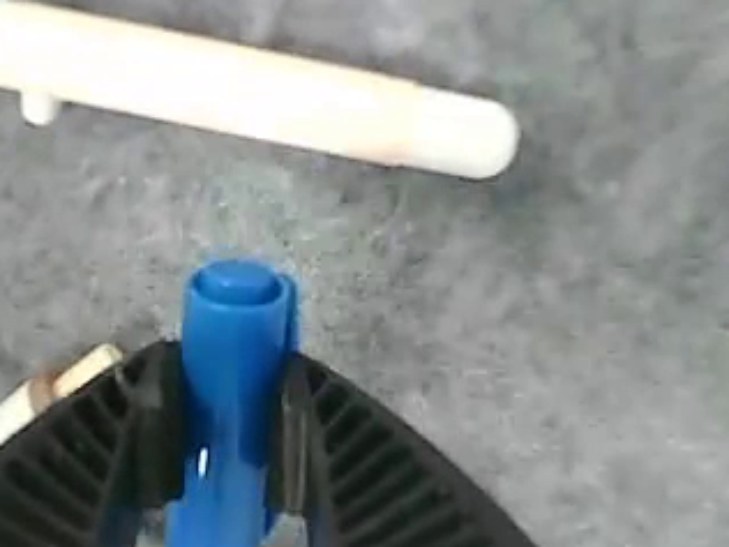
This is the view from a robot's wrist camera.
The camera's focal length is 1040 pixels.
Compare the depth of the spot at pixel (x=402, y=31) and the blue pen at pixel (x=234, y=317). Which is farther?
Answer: spot at pixel (x=402, y=31)
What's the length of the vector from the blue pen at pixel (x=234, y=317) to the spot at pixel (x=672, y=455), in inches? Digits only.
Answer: 3.6
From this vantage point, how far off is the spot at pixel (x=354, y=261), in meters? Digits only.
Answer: 0.163
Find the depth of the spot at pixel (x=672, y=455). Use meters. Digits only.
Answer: 0.177
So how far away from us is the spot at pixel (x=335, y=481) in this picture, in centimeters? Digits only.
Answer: 11.1
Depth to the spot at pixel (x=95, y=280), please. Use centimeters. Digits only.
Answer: 16.2
